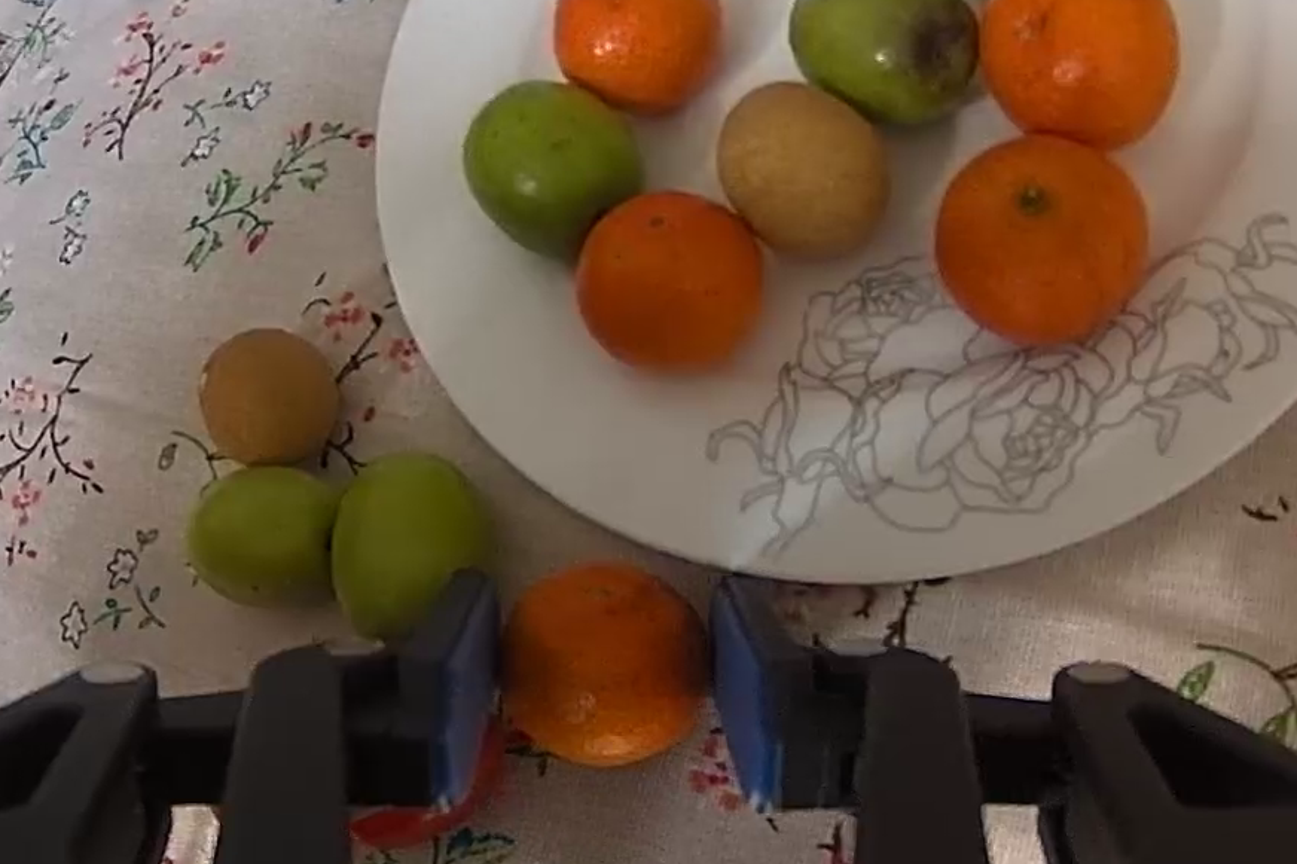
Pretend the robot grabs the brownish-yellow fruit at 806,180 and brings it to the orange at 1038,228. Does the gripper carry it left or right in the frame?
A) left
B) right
B) right
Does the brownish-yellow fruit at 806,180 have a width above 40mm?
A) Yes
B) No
B) No
